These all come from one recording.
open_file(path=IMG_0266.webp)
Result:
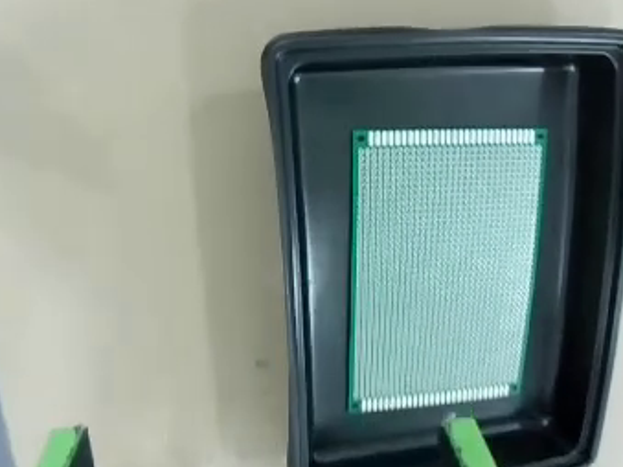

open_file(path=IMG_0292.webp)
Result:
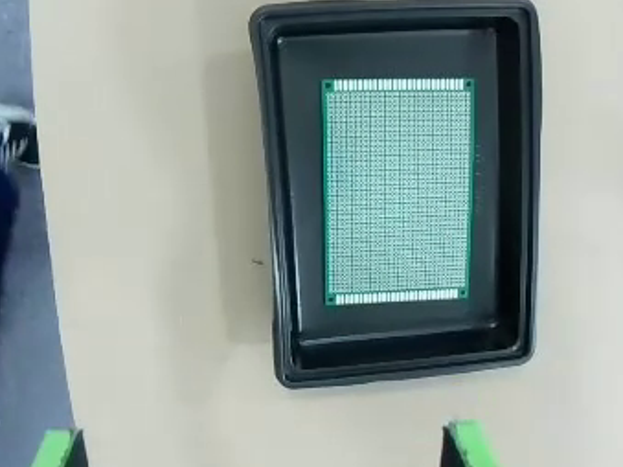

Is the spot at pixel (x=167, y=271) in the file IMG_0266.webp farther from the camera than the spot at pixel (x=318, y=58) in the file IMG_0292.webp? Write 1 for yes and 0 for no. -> 0
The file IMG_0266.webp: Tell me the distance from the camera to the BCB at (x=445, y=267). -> 26.2 centimeters
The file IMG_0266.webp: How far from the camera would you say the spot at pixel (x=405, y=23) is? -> 23.3 centimeters
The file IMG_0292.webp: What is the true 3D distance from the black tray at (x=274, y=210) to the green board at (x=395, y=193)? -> 7.1 centimeters
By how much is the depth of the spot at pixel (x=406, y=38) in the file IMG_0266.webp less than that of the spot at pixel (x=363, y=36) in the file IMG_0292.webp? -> 11.6 centimeters
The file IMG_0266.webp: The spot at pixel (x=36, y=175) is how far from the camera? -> 22.9 centimeters
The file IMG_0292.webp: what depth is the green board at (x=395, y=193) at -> 34.3 centimeters
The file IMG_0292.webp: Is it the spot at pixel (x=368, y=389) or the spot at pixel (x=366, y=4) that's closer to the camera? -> the spot at pixel (x=366, y=4)
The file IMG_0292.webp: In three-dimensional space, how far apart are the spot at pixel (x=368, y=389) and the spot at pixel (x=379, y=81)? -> 17.1 centimeters
